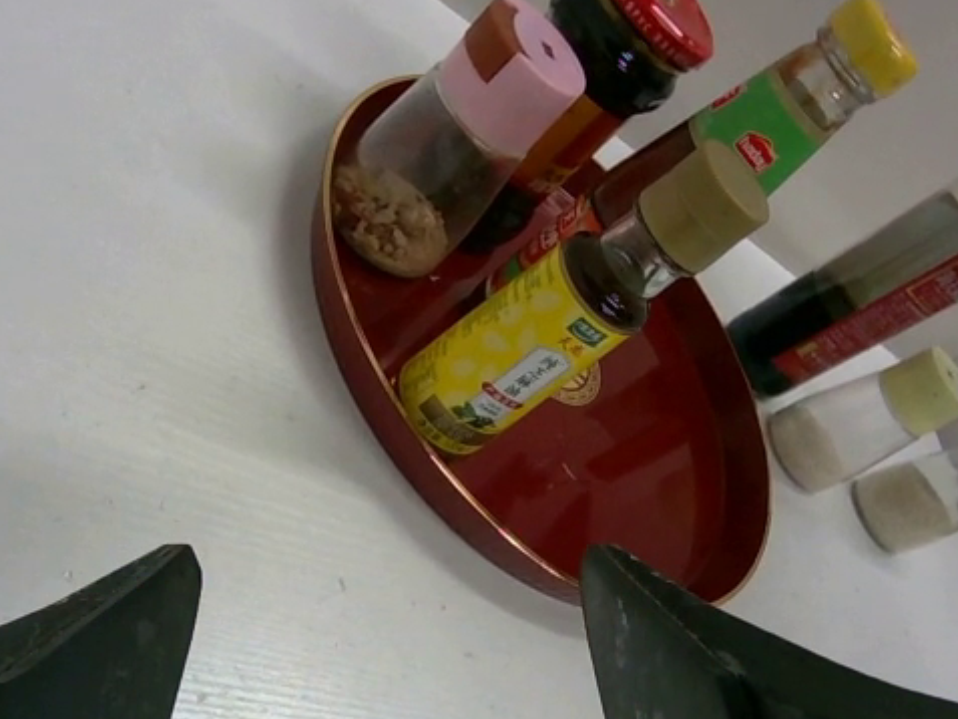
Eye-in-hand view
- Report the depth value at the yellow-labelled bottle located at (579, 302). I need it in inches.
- Approx. 9.4 in.
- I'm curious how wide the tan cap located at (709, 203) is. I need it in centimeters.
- Approx. 3.4 cm.
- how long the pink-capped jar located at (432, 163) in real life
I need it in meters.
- Approx. 0.113 m.
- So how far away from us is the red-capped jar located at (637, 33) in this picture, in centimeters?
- Approx. 30.1 cm.
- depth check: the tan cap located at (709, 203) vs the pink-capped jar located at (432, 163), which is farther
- The pink-capped jar.
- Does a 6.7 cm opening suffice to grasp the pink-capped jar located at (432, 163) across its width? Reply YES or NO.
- YES.
